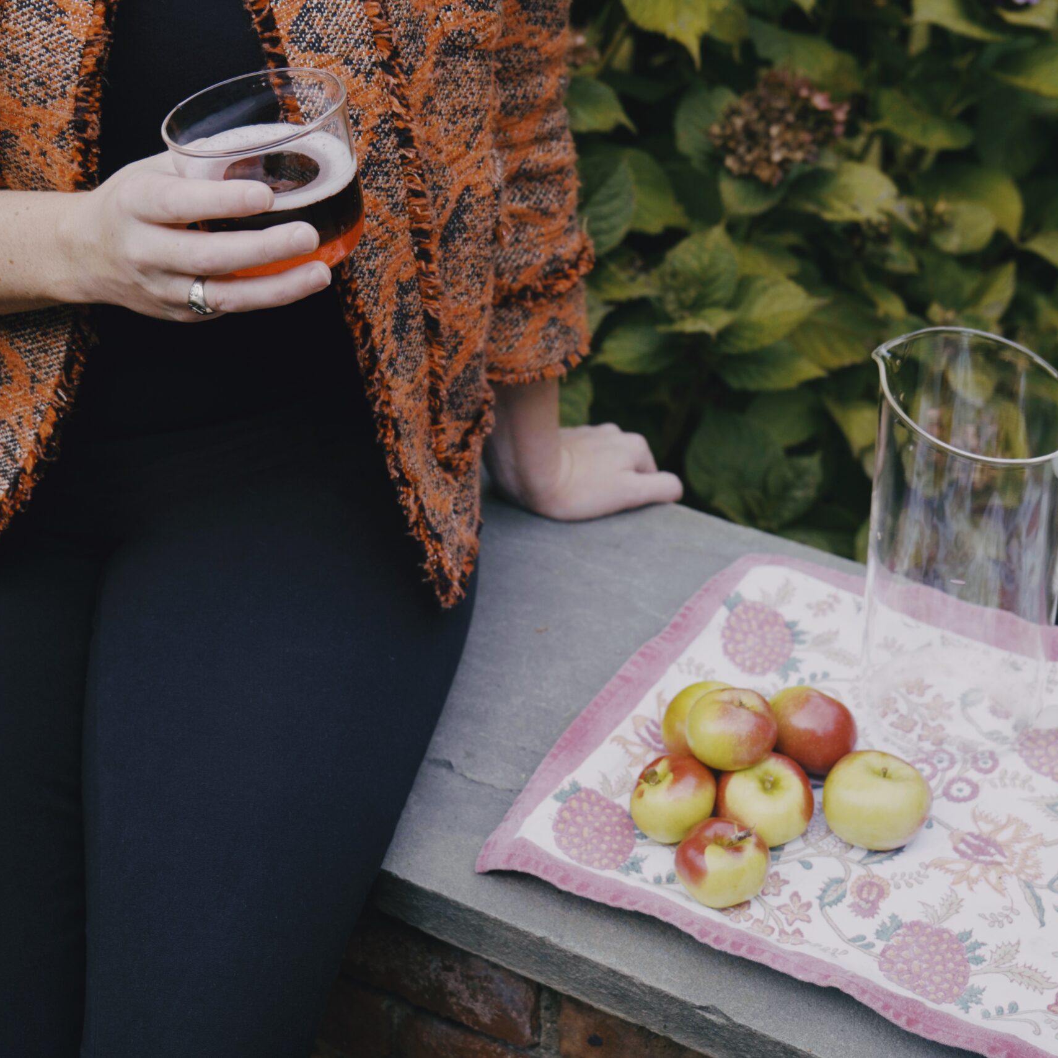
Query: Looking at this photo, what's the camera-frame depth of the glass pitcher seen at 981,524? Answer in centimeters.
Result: 106.3
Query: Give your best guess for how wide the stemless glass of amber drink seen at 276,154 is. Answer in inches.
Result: 3.9
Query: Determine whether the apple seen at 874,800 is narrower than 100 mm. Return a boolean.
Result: True
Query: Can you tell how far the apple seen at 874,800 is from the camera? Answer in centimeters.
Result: 107.5
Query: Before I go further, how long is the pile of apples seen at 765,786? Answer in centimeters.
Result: 16.8
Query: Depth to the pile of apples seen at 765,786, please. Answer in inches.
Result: 42.7
